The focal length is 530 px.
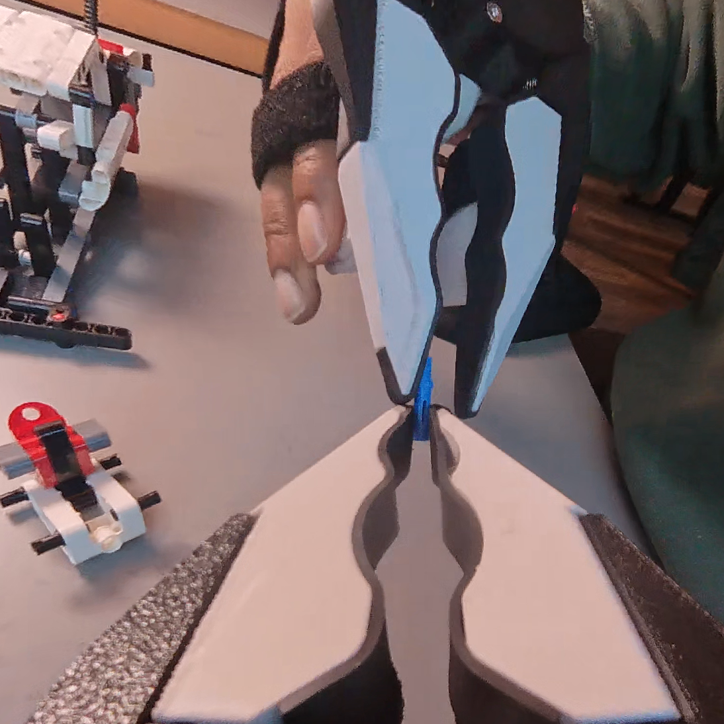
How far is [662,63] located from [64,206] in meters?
0.342

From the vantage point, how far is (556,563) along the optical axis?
0.078 m

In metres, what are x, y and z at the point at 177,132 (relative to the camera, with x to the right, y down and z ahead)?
(-0.134, -0.167, 0.478)

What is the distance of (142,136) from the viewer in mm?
456

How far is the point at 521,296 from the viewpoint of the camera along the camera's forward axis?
6.34 inches

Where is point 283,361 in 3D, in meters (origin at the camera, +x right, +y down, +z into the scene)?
(-0.039, 0.003, 0.298)

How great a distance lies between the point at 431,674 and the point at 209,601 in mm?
137

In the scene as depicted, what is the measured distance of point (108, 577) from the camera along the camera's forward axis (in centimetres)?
18.7

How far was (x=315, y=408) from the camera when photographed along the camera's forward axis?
275 mm

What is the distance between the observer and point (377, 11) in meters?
0.156

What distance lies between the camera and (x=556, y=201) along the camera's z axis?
6.89 inches

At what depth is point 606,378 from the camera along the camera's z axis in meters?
0.379

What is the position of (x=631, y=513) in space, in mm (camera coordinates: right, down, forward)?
(148, 82, 264)

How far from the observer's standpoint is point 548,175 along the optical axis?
0.575 ft
